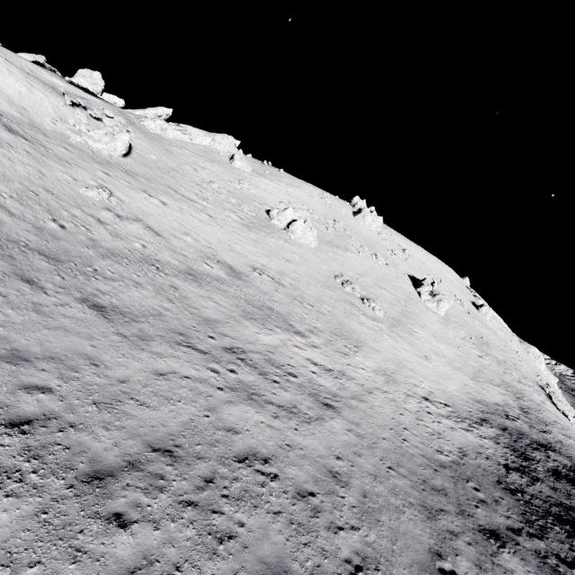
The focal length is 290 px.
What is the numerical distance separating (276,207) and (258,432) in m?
36.0

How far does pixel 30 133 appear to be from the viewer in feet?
68.3

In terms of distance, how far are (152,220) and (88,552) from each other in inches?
778

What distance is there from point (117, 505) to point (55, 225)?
1388cm

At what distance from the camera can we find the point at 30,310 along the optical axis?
9.66 metres

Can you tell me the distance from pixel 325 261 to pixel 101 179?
77.4 ft

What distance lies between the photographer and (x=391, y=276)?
4478 cm

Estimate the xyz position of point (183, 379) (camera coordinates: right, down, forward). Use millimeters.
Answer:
(-3903, 3463, 10812)

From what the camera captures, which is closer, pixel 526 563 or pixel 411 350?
pixel 526 563

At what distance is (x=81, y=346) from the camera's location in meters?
9.57

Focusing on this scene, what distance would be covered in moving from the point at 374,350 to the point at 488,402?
526 inches

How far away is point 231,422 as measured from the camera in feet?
33.5

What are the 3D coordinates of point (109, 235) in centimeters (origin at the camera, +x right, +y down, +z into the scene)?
(-1027, -298, 1656)

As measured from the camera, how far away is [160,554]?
5.91m

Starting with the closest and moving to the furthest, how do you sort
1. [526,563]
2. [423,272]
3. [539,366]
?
[526,563], [423,272], [539,366]

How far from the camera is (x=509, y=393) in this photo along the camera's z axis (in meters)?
31.6

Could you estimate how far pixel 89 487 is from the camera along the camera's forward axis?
20.8 ft

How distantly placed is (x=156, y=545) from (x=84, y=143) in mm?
30044

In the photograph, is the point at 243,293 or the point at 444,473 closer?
the point at 444,473

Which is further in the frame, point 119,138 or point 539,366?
point 539,366

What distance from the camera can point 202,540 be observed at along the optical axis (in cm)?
652

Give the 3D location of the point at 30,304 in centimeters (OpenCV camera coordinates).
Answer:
(-882, 57, 989)

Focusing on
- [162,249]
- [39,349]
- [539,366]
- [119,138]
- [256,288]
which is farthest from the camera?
[539,366]
